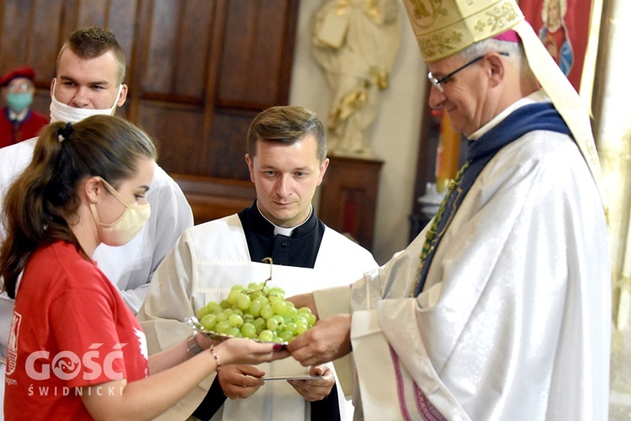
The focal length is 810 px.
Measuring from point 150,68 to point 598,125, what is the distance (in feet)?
15.8

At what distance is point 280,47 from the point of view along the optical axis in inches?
323

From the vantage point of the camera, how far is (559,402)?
80.4 inches

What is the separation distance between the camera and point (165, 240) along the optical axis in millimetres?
3330

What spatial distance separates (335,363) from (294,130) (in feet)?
2.62

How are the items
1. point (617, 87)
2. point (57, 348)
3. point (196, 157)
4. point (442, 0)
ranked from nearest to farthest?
point (57, 348)
point (442, 0)
point (617, 87)
point (196, 157)

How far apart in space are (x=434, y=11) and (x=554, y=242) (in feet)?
2.61

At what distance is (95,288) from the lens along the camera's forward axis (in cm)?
187

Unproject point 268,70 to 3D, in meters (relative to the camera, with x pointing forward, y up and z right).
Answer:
(8.22, 1.42, -0.47)

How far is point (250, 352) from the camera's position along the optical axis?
2053mm

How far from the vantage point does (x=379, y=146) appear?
829 cm

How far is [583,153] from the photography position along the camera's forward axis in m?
2.17

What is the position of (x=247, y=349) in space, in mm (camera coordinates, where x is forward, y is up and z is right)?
(2049, -350, -171)

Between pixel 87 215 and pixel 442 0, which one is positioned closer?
pixel 87 215

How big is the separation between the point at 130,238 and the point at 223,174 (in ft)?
20.4

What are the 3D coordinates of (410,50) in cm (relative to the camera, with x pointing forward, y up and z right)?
(820, 162, 96)

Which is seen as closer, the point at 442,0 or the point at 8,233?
the point at 8,233

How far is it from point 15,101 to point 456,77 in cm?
501

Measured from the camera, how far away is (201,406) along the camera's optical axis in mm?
2625

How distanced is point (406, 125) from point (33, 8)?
3.85m

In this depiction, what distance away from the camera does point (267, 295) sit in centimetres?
224

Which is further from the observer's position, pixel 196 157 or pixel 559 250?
pixel 196 157

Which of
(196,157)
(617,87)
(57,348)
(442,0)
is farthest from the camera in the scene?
(196,157)
